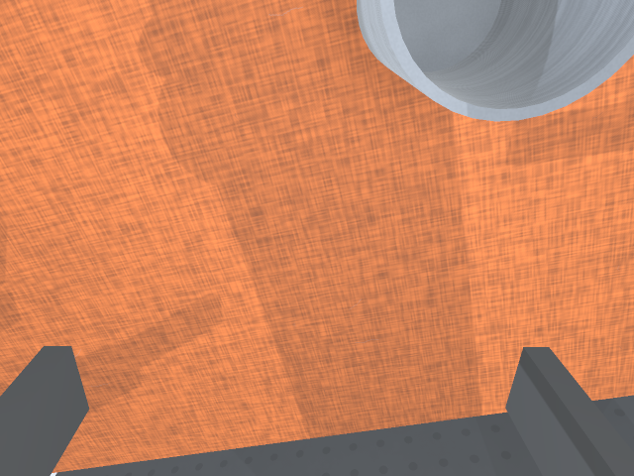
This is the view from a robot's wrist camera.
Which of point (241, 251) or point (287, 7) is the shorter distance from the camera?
Point (287, 7) is the nearer one.
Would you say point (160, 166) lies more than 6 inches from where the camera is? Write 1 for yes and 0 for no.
1
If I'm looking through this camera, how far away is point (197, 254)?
The camera is 9.7 inches from point (197, 254).
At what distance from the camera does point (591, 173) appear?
Estimated at 8.5 inches.
